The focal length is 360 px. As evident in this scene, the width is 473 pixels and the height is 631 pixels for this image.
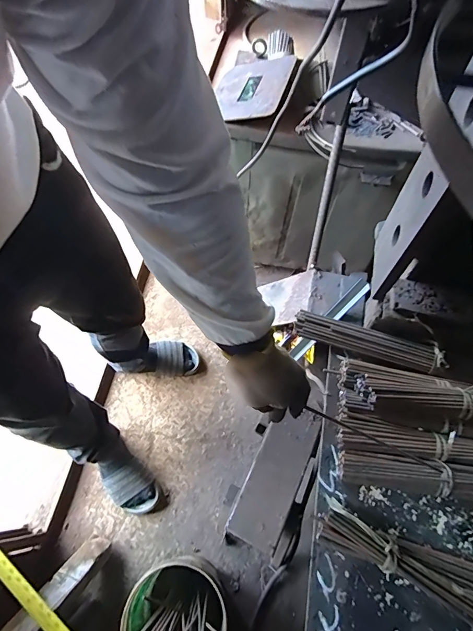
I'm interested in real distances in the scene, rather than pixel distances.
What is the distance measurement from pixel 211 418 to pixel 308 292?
44.2 centimetres

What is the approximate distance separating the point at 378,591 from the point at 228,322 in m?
0.483

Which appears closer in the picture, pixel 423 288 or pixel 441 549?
pixel 441 549

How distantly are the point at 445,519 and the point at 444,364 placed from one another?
251 millimetres

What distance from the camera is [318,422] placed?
0.723 m

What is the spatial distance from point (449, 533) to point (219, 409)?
0.602 meters

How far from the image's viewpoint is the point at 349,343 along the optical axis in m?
0.664

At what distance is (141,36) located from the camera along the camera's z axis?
176 millimetres

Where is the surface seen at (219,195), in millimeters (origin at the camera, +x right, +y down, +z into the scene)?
(-13, -94, 278)

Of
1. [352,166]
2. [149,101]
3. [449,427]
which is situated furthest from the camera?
[352,166]

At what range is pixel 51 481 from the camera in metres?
0.938

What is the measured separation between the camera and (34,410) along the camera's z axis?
0.568m

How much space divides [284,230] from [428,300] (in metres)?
0.495

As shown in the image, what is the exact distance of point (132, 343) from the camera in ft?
2.948

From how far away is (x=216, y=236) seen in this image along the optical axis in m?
0.302

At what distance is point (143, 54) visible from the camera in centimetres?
18.1

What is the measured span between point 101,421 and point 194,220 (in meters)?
0.710

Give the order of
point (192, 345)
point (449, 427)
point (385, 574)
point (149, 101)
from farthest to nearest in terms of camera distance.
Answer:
point (192, 345) → point (449, 427) → point (385, 574) → point (149, 101)

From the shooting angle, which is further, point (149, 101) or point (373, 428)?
point (373, 428)

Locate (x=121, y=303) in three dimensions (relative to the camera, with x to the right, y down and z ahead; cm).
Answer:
(-21.6, -2.2, 67.4)

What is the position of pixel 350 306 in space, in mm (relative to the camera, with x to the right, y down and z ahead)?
(264, -21, 828)

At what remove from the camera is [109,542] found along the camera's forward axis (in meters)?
0.856

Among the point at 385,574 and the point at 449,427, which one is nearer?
the point at 385,574
